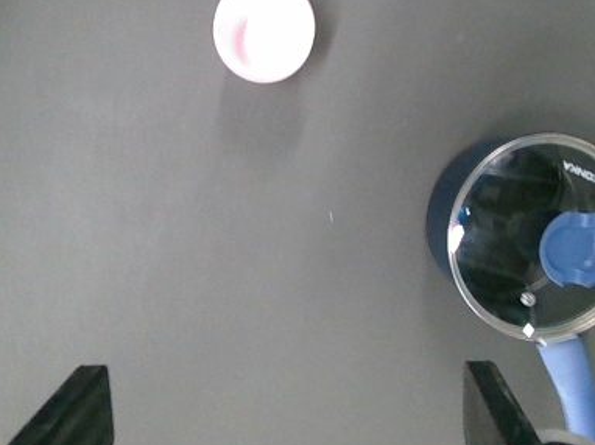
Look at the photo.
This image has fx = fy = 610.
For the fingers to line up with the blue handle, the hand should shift 8.2 inches to the right.
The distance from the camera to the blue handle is 19.7 inches.
